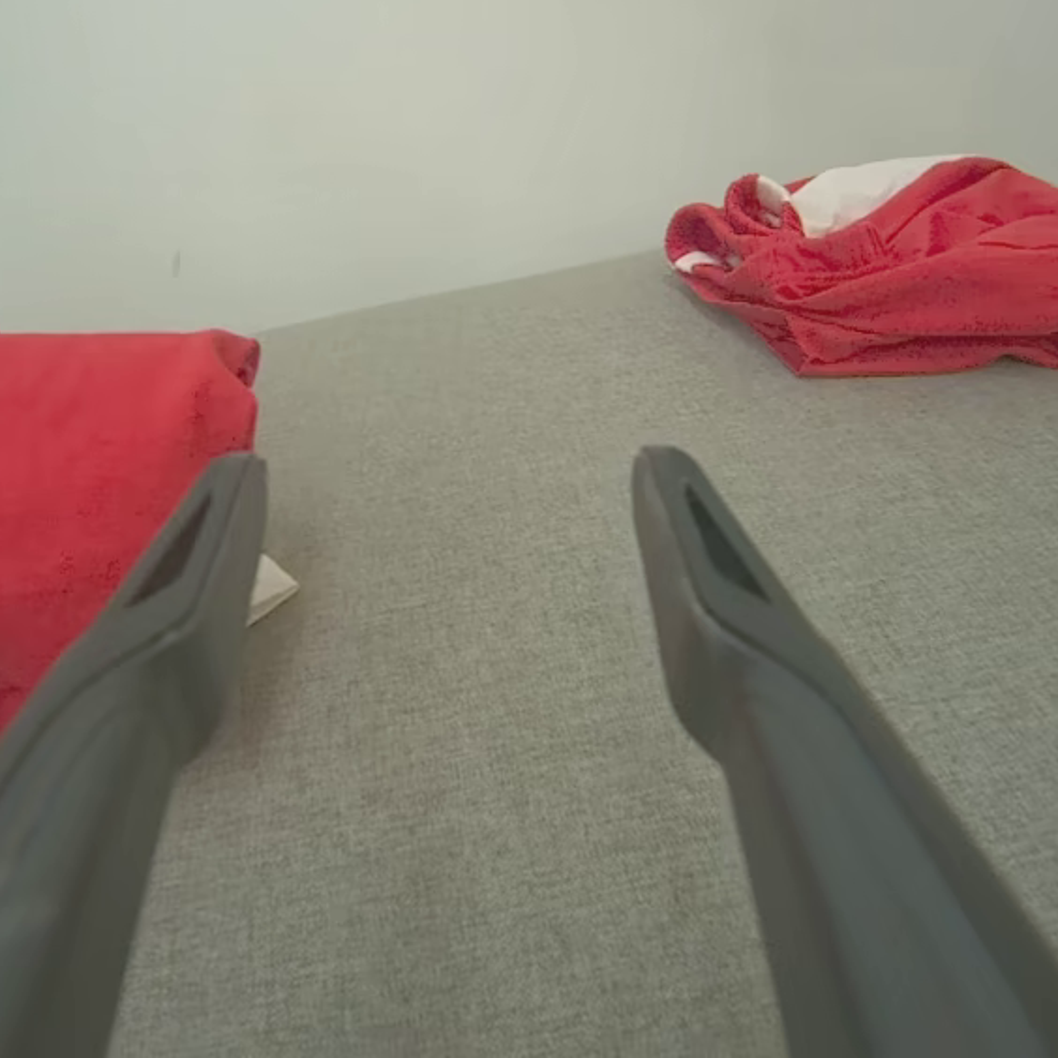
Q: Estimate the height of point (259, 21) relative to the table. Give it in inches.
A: About 3.7 in.
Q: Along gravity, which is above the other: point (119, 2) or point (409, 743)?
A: Point (119, 2).
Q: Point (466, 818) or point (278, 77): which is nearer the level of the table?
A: Point (466, 818).
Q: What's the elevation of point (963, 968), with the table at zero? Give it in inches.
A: About 4.6 in.
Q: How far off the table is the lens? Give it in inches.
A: About 7.0 in.
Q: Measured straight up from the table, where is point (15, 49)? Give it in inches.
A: About 4.0 in.
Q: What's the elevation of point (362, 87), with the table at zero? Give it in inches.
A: About 1.9 in.
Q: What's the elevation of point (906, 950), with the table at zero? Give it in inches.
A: About 4.6 in.
